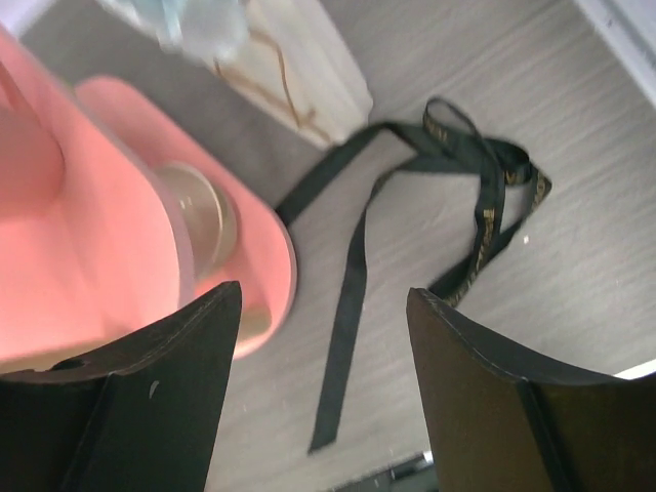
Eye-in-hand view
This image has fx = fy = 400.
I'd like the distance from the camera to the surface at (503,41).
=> The surface at (503,41) lies at roughly 35.8 cm from the camera.
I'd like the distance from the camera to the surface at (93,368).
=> The surface at (93,368) lies at roughly 6.9 cm from the camera.
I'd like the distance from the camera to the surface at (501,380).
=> The surface at (501,380) lies at roughly 6.9 cm from the camera.
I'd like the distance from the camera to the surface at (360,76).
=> The surface at (360,76) lies at roughly 34.2 cm from the camera.
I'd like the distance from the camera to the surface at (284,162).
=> The surface at (284,162) lies at roughly 42.2 cm from the camera.
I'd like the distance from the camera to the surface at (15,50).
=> The surface at (15,50) lies at roughly 25.9 cm from the camera.
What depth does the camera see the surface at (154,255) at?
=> The surface at (154,255) has a depth from the camera of 23.4 cm.
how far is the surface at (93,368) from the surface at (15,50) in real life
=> The surface at (15,50) and the surface at (93,368) are 29.1 cm apart.
